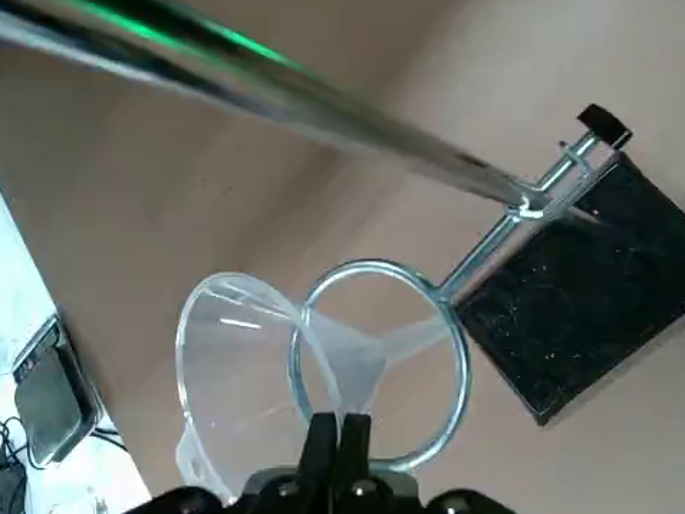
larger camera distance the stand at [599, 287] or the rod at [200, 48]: the stand
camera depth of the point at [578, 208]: 46 cm
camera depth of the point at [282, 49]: 67 cm
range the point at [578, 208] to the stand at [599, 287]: 7 cm
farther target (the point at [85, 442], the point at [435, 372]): the point at [85, 442]
